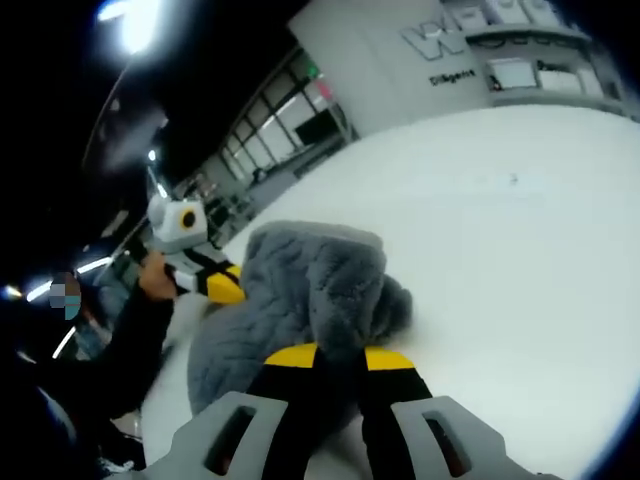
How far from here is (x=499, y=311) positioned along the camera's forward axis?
0.336 ft

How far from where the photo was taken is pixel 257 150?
4.670 meters

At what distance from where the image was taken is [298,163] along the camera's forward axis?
6.753ft

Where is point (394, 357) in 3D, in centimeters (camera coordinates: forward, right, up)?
(8.9, 2.8, -5.1)

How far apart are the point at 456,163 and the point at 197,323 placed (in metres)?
0.525

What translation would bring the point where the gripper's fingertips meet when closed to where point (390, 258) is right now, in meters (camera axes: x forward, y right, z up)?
(0.072, 0.042, 0.048)

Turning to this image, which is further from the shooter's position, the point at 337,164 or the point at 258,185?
the point at 258,185

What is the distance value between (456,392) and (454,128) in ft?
1.922

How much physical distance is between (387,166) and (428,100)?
85.12 inches

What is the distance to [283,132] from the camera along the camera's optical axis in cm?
388.6

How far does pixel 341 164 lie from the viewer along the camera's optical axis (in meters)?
0.667

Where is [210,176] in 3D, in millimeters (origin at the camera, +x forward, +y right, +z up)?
(4805, -3392, 2020)

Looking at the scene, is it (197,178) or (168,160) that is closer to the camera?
(168,160)

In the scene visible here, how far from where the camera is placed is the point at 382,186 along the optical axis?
346mm

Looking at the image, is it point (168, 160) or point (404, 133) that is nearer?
point (404, 133)

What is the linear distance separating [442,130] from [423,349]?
571mm

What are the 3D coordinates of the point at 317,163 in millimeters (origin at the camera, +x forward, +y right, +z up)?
(2253, -196, 985)

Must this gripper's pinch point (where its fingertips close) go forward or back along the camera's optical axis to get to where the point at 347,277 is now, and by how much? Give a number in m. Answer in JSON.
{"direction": "back", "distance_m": 0.022}

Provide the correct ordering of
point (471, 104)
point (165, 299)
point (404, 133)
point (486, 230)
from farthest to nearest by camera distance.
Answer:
point (471, 104) > point (404, 133) > point (165, 299) > point (486, 230)

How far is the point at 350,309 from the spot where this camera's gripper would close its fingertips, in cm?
3.7

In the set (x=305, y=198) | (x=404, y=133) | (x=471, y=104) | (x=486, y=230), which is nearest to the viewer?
(x=486, y=230)

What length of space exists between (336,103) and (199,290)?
8.804 feet

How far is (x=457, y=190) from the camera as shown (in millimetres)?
225

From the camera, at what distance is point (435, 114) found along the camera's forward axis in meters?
1.797

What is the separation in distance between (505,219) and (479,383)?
0.486 feet

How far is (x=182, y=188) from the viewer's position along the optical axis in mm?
4524

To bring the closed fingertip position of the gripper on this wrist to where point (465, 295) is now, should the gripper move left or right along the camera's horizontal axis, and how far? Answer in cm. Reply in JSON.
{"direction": "right", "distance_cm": 8.1}
